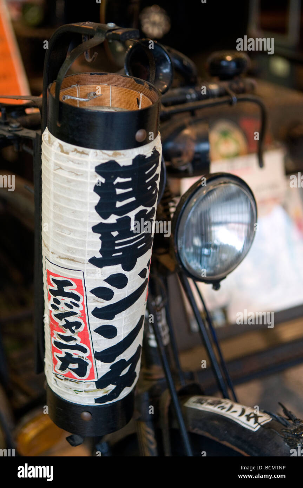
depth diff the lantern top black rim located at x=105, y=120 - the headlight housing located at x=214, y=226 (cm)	-17.2
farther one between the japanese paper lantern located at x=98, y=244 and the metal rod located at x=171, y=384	metal rod
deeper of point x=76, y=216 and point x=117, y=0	point x=117, y=0
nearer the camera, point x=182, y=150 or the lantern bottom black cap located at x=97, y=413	lantern bottom black cap located at x=97, y=413
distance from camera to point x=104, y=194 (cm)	66.2
